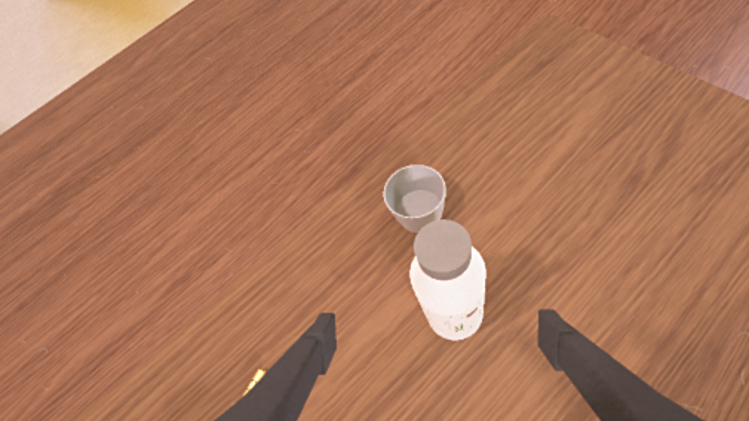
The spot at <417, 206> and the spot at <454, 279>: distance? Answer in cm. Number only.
16

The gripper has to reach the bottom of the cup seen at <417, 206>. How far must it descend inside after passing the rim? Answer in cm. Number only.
3

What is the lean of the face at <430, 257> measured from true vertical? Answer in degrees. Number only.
89

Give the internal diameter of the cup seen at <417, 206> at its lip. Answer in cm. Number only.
5

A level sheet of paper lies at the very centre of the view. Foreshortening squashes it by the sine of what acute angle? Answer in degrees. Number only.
57

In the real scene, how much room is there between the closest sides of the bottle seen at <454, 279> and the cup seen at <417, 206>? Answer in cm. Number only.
5

